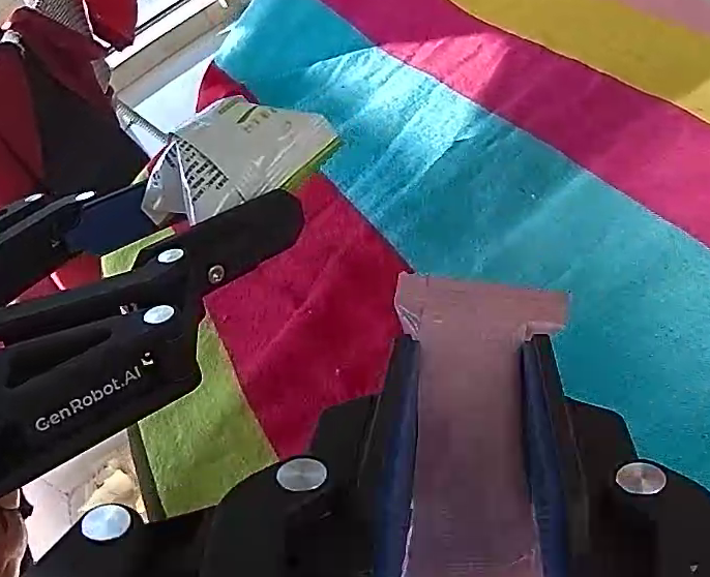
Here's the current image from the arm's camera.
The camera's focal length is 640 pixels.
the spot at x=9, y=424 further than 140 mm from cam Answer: no
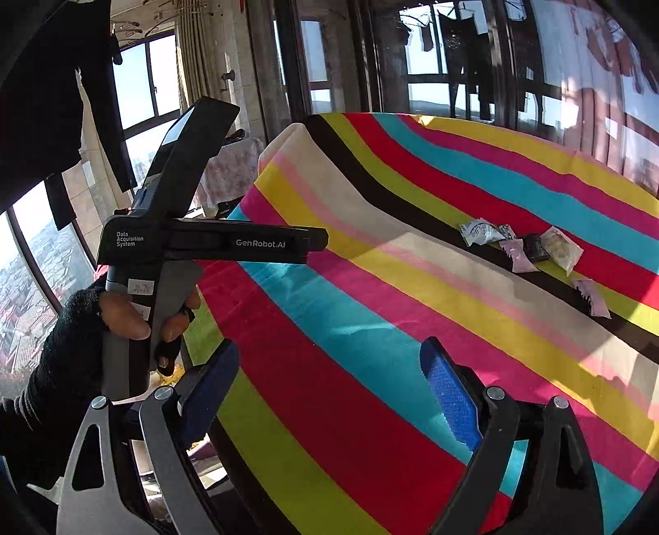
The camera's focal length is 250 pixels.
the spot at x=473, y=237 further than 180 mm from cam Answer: yes
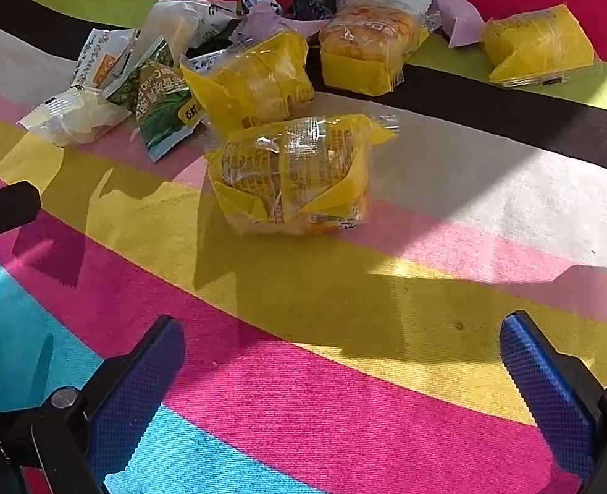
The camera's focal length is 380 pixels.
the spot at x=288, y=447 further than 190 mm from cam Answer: no
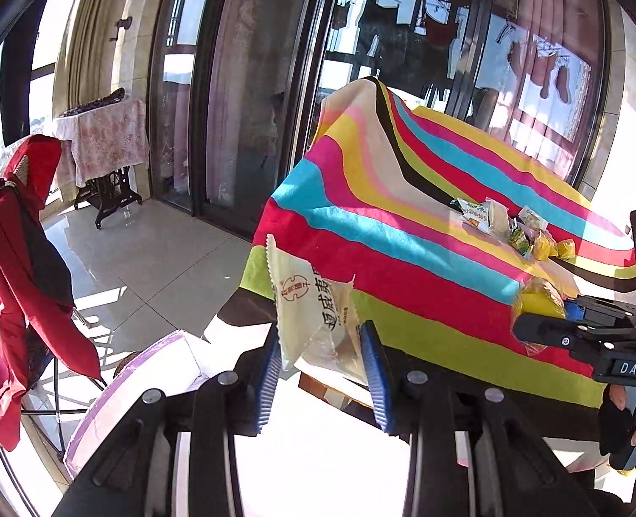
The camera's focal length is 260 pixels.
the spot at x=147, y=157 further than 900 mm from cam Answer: yes
